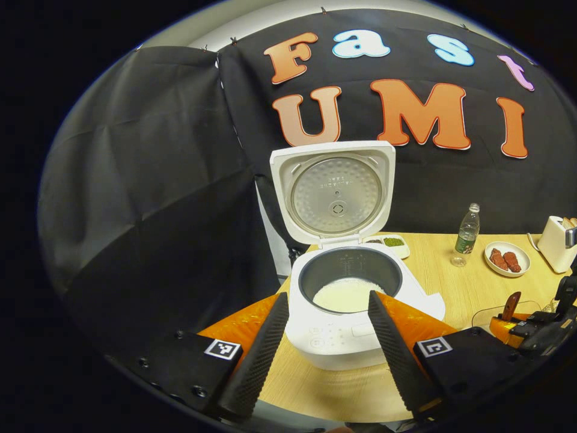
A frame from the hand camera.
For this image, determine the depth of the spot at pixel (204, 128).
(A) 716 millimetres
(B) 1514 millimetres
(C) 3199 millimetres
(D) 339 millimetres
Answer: A
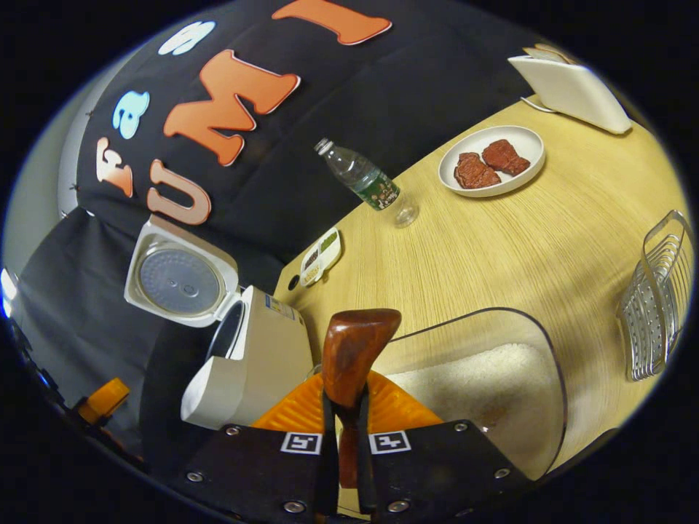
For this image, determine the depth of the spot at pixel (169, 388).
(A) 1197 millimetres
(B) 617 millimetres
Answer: B
